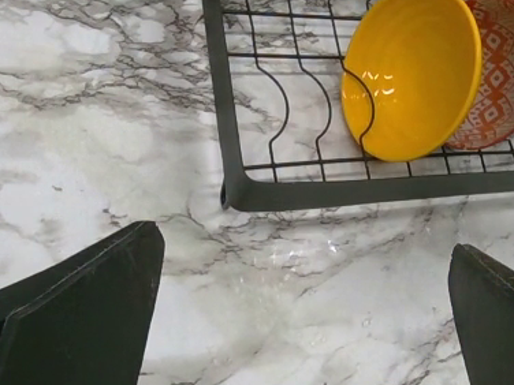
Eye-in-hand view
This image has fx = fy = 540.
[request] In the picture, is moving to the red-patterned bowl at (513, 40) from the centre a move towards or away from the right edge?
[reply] towards
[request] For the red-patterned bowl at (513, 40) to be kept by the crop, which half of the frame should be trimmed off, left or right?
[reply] left
